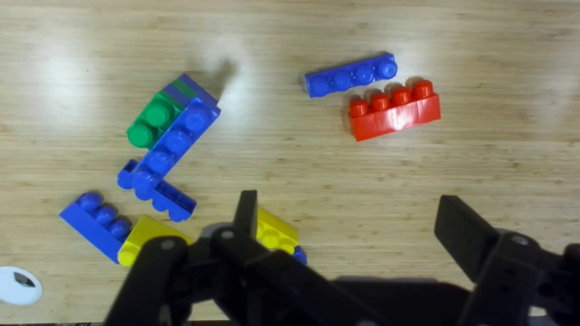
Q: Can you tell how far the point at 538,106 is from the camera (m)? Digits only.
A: 0.522
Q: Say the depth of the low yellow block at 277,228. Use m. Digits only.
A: 0.555
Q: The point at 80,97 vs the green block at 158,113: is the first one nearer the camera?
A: no
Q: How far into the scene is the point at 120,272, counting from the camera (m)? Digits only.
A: 0.616
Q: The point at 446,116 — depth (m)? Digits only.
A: 0.522
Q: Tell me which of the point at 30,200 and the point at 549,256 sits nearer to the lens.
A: point at 549,256
